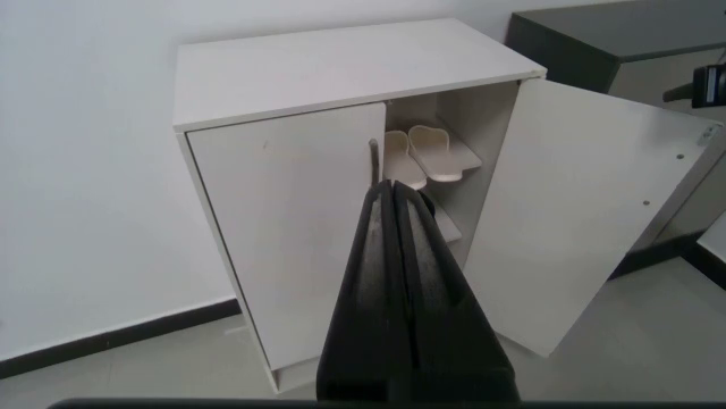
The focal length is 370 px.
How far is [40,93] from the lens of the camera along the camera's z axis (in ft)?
1.788

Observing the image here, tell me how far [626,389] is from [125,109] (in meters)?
1.260

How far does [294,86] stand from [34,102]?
16.72 inches

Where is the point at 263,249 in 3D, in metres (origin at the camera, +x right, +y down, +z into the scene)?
(-0.139, 0.056, 0.521)

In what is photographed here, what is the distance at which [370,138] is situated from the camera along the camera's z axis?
463 millimetres

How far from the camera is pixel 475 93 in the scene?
0.646 m

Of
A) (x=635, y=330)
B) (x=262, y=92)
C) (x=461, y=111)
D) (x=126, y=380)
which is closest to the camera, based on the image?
(x=262, y=92)

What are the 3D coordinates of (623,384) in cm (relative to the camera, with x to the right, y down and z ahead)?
(66.3, 44.7, 94.5)

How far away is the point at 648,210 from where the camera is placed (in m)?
0.526

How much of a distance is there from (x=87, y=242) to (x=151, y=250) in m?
0.111

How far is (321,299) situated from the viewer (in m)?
0.654

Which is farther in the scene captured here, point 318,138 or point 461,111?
point 461,111

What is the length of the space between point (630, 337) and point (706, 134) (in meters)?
0.808

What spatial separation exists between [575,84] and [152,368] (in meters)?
1.086

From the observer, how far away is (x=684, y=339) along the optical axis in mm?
1037

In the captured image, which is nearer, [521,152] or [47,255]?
[521,152]

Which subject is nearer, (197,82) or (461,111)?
(197,82)

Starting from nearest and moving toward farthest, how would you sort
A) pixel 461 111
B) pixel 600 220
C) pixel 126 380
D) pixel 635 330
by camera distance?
1. pixel 600 220
2. pixel 461 111
3. pixel 126 380
4. pixel 635 330

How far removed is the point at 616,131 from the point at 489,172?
0.205 meters

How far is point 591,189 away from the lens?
0.549 metres

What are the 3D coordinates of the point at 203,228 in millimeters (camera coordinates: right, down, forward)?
(-338, 42, 789)

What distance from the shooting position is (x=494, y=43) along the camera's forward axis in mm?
561

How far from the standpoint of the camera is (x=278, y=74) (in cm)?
46.1
